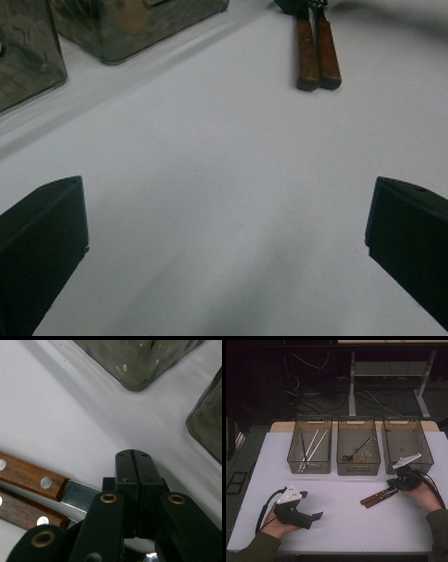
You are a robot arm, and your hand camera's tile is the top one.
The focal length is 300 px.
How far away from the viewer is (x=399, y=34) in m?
0.32

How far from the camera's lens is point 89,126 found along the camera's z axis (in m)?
0.17

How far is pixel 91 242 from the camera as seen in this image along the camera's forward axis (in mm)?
133

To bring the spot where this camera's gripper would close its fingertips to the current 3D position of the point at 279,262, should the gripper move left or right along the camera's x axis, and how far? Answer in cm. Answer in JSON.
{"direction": "right", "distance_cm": 2.5}

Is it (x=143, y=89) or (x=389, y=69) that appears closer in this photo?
(x=143, y=89)

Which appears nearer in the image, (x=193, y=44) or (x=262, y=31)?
(x=193, y=44)

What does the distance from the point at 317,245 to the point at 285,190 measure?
33 millimetres

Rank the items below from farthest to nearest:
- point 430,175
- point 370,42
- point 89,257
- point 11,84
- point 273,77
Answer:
point 370,42 > point 273,77 > point 430,175 > point 11,84 > point 89,257

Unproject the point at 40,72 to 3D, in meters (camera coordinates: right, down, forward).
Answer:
(-0.112, -0.058, 0.175)

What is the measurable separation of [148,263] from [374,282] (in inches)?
4.11

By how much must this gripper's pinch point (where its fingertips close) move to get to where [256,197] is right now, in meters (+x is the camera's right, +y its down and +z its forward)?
(0.017, 0.009, 0.050)

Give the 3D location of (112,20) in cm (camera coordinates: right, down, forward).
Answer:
(-7.3, -9.6, 19.2)

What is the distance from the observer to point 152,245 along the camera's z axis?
0.14 metres

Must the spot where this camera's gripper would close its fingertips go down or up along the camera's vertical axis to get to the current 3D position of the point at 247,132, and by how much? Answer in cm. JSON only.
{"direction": "up", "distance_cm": 3.0}

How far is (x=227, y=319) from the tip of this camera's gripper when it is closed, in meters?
0.06

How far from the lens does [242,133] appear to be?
19.3cm

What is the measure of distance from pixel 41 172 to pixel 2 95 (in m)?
0.06

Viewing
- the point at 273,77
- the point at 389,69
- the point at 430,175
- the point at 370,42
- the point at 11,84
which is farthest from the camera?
the point at 370,42

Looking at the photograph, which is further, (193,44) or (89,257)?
(193,44)

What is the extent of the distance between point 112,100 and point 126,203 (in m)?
0.08

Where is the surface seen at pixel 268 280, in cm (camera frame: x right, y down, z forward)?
(1.9, 5.1, 13.8)

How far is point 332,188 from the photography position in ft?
0.58

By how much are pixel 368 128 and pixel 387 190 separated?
14.6cm

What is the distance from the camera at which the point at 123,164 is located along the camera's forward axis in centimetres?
16.3

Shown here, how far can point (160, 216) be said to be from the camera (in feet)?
0.48

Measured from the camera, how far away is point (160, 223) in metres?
0.14

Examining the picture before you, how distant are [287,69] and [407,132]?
0.10 meters
